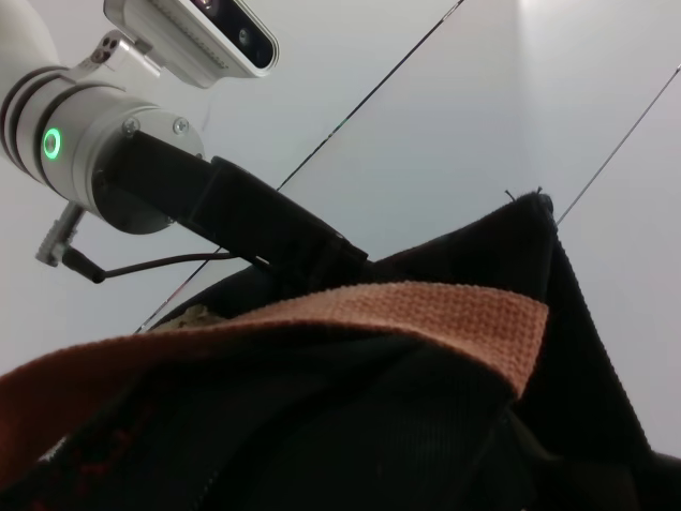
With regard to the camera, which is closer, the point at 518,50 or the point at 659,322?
the point at 659,322

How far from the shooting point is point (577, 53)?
878mm

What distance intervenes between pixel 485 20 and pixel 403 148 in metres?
0.235

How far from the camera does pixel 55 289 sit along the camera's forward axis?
79.1 cm

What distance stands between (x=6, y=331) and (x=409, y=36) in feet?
2.234

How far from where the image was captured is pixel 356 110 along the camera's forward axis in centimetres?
94.0

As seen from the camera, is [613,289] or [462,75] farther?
[462,75]

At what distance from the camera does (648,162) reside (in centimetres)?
78.2

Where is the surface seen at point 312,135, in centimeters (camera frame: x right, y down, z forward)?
(-4.1, -17.5, 94.6)

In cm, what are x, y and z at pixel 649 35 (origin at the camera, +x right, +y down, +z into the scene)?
(40.7, -29.0, 86.1)

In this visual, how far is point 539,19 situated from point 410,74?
19.4 cm

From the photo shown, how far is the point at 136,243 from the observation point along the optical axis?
839mm

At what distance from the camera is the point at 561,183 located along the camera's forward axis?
2.627 feet

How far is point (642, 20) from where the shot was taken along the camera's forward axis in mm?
873

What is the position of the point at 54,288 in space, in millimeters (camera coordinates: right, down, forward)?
(-343, 40, 789)

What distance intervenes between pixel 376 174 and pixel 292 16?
23.5 cm

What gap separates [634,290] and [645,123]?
225mm

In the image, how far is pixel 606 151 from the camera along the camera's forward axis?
805 mm

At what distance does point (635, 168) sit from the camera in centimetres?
78.3

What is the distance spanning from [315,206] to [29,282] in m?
0.364

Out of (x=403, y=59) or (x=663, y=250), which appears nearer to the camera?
(x=663, y=250)
